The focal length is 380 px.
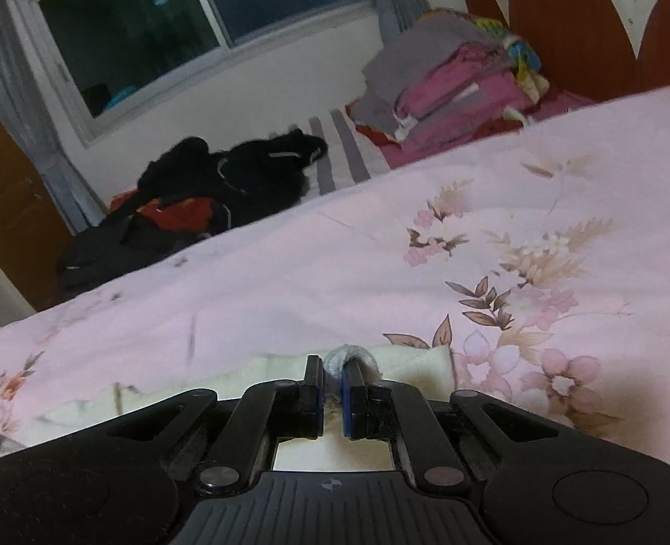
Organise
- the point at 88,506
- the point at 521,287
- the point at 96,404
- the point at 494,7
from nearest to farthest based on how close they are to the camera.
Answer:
1. the point at 88,506
2. the point at 521,287
3. the point at 96,404
4. the point at 494,7

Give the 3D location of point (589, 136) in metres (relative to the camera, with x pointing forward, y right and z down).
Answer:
(0.360, 0.302, -0.161)

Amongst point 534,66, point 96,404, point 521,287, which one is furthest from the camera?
point 534,66

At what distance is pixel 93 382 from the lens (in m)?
0.333

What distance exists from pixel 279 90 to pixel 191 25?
55.4 centimetres

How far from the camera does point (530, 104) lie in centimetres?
99.6

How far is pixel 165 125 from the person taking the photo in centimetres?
165.4

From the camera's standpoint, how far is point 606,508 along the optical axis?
0.132 feet

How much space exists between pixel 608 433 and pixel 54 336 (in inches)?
24.06

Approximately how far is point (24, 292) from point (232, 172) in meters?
2.113

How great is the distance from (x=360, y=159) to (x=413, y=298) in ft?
3.064

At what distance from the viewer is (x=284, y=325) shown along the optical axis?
30.8 centimetres

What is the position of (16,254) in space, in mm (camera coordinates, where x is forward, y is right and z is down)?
(1857, -2082, -121)

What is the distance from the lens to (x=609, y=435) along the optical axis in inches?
6.21

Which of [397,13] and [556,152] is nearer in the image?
[556,152]

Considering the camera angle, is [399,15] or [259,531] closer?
[259,531]

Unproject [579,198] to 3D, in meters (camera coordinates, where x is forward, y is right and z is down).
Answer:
(0.296, 0.225, -0.068)

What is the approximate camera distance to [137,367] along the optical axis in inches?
12.97

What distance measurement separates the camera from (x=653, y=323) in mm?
187

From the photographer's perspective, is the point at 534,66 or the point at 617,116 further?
the point at 534,66

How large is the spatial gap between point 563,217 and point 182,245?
0.959 meters

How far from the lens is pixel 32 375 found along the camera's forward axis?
378mm

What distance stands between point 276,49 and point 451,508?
1.854 m
